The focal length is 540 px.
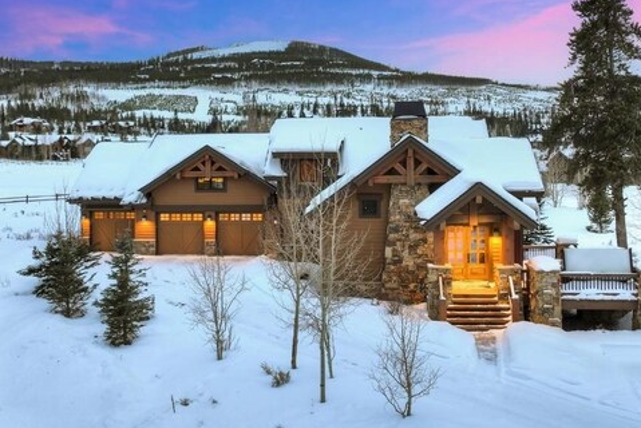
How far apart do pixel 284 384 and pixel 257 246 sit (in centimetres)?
1456

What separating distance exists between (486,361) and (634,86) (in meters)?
15.4

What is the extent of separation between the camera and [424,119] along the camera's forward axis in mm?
22954

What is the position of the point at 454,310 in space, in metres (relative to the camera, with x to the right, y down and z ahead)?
(4.60, 3.34, 18.33)

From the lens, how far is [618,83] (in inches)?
906

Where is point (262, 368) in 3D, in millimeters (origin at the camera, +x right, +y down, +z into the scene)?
(-1486, 4007, 14031)

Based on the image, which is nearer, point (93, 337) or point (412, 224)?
point (93, 337)

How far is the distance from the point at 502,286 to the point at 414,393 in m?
7.73

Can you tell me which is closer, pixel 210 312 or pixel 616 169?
pixel 210 312

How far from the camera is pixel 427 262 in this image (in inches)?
810

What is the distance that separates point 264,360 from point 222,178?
1423cm

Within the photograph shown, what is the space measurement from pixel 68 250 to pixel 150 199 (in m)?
9.96

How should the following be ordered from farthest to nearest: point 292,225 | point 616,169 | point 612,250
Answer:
point 616,169
point 612,250
point 292,225

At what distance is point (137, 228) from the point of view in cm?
2756

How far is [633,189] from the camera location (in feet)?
188

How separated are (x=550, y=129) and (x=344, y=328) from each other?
48.7ft

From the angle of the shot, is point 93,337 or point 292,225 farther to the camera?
point 93,337

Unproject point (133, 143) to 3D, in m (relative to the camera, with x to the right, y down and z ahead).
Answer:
(-10.39, -3.90, 30.36)

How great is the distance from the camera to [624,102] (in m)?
22.8

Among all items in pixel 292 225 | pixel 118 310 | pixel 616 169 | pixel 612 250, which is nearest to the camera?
pixel 292 225

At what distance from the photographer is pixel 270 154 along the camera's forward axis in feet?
86.1

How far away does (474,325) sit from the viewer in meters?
18.0

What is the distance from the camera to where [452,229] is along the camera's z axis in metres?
20.6
